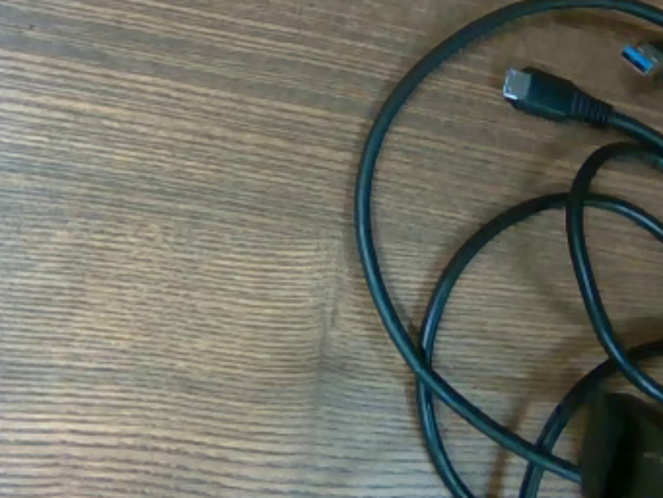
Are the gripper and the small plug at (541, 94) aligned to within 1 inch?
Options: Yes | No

No

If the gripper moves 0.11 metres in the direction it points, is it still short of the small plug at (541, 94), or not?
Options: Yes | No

Yes

